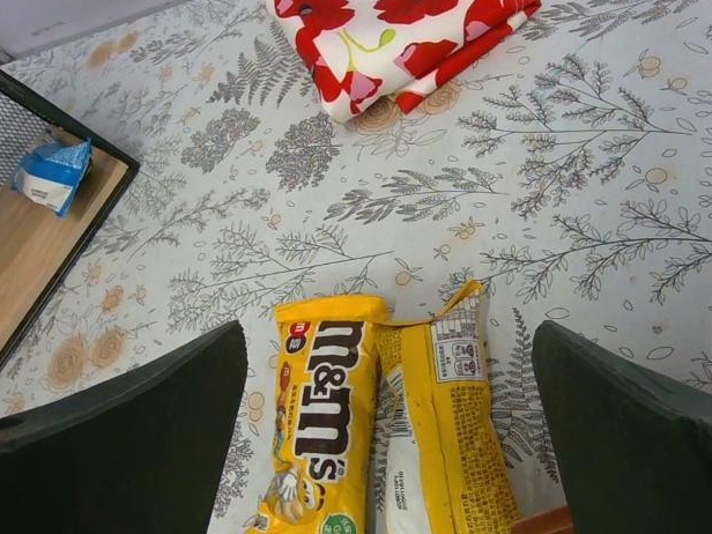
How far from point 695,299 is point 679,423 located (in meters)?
0.162

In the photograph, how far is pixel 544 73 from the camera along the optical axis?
11.06 inches

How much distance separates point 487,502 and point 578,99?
209mm

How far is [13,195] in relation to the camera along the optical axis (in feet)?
1.585

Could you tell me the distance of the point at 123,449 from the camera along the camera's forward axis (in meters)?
0.084

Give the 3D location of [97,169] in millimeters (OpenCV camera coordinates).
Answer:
(-212, -80, 425)

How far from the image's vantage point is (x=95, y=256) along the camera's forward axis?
16.24 inches

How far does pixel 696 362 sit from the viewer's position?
19.2 centimetres

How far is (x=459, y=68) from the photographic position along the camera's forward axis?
0.304 metres

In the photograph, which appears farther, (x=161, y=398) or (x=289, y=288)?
(x=289, y=288)

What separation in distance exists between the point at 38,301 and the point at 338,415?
30.7cm

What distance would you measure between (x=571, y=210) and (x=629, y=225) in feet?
0.092

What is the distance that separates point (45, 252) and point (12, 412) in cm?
12.4

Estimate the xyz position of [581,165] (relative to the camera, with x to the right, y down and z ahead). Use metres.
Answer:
(0.116, -0.052, 0.248)

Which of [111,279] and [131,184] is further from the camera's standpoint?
[131,184]

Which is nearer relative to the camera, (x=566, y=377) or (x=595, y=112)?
(x=566, y=377)

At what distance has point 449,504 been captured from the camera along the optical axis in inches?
7.65

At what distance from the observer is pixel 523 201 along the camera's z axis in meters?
0.256

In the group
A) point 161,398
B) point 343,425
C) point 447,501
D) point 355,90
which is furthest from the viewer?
point 355,90

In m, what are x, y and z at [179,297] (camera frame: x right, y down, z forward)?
(-0.119, 0.021, 0.348)

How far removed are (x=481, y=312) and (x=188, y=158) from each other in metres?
0.276

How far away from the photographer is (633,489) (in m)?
0.083

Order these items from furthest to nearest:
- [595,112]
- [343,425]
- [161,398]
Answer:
[595,112], [343,425], [161,398]
